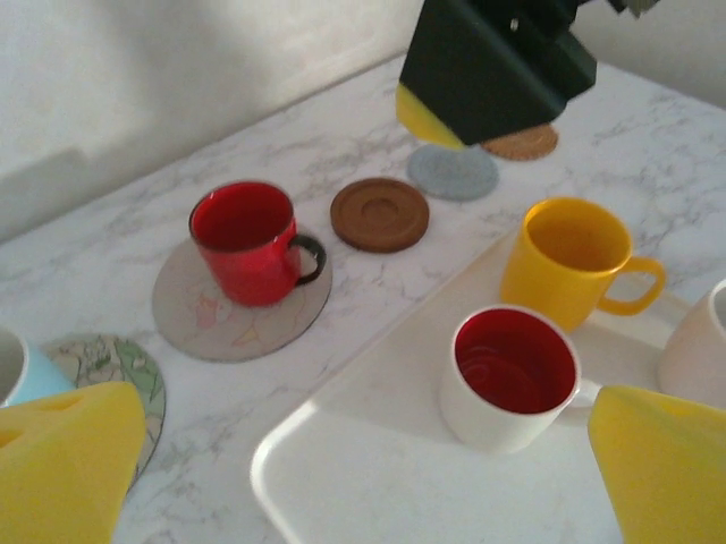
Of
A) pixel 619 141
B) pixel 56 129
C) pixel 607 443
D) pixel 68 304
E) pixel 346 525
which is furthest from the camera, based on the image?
pixel 619 141

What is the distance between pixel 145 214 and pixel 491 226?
15.44 inches

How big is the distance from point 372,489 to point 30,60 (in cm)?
49.1

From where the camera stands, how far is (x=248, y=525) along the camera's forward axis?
1.018 feet

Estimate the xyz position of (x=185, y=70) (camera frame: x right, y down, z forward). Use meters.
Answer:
(-0.208, -0.236, 0.521)

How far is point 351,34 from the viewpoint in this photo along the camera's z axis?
0.654m

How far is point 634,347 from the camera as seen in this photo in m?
0.384

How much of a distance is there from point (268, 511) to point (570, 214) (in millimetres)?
329

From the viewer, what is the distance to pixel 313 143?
58.5 centimetres

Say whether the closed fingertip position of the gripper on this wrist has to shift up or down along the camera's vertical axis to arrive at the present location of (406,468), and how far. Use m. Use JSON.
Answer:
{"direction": "down", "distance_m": 0.118}

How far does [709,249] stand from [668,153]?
0.532 ft

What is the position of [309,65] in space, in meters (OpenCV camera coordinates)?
(-0.075, -0.294, 0.634)

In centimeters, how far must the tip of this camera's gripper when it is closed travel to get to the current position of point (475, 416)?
22.3

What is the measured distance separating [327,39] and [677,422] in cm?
66.7

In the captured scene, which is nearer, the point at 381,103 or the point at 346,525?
the point at 346,525

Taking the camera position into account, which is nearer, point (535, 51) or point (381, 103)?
point (535, 51)

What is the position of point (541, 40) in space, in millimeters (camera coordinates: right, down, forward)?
(56, -71, 136)

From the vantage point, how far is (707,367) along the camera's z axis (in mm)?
299

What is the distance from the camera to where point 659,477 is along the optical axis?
74 millimetres

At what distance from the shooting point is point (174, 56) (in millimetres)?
502

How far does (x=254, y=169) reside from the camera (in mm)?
554

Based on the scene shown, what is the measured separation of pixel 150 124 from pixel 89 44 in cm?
10.5

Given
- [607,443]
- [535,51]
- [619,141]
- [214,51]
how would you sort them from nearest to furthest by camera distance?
1. [607,443]
2. [535,51]
3. [214,51]
4. [619,141]

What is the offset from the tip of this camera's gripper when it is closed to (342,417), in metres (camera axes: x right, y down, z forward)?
(-0.016, 0.088, 0.259)

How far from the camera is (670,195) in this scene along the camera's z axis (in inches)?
19.92

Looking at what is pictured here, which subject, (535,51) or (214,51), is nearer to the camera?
(535,51)

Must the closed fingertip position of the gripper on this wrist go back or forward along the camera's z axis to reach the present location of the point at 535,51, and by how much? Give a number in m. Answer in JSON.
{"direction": "forward", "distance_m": 0.044}
